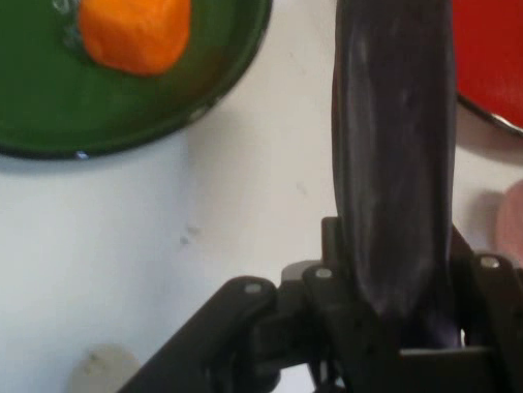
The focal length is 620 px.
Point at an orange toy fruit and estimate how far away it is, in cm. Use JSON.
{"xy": [133, 14], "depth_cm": 32.5}
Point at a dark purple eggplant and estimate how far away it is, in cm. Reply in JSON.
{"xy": [393, 78], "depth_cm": 14.8}
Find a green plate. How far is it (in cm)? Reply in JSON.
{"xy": [24, 92], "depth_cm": 34.6}
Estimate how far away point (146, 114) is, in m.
0.35
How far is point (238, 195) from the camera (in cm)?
34.3
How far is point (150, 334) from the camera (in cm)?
31.0
